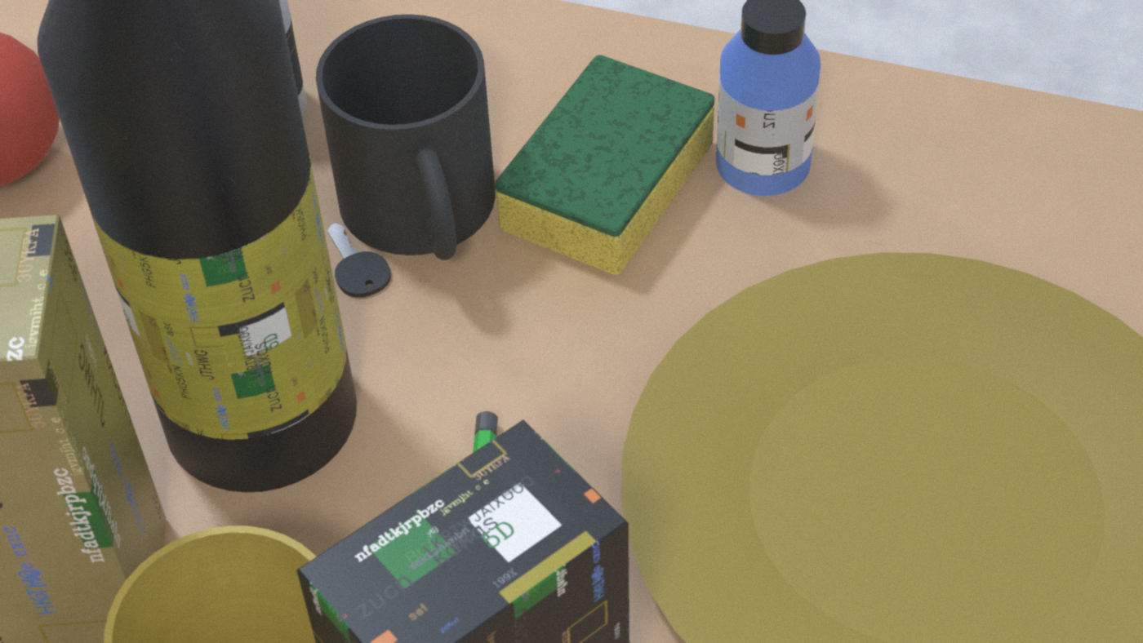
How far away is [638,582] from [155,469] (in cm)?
22.4

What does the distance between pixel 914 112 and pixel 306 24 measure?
1.093ft

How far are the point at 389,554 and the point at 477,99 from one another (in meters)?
0.31

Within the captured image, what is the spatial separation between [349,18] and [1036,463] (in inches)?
17.73

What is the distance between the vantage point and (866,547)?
2.592 feet

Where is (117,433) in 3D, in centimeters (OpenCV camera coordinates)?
(-17.9, 4.4, 73.3)

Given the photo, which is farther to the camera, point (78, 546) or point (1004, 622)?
point (1004, 622)

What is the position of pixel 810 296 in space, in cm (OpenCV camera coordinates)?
(11.2, -1.2, 86.9)

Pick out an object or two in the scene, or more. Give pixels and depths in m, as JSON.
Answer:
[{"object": "bottle", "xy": [767, 99], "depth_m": 0.878}, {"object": "key", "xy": [358, 268], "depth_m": 0.901}]

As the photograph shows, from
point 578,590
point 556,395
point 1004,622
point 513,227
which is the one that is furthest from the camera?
point 513,227

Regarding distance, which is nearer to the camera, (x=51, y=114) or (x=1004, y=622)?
(x=1004, y=622)

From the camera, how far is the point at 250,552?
712 millimetres

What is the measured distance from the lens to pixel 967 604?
30.35 inches

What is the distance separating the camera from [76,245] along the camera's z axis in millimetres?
921

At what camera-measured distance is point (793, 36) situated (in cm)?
86.3

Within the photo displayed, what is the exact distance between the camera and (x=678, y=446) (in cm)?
81.7

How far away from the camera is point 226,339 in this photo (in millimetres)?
741

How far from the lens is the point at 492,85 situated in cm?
98.6
